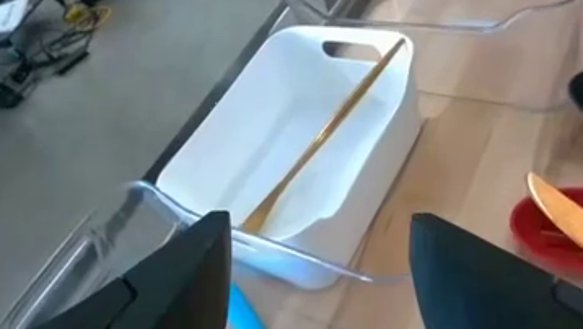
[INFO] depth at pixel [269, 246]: 32.3 cm
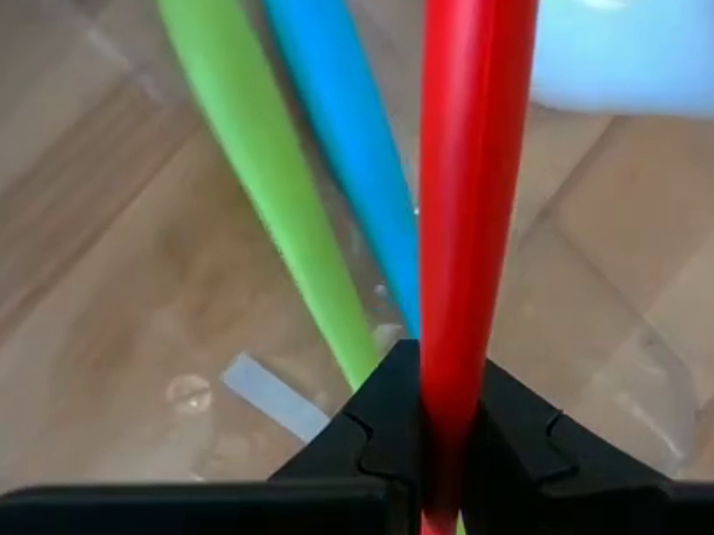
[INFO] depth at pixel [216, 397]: 14.8 cm
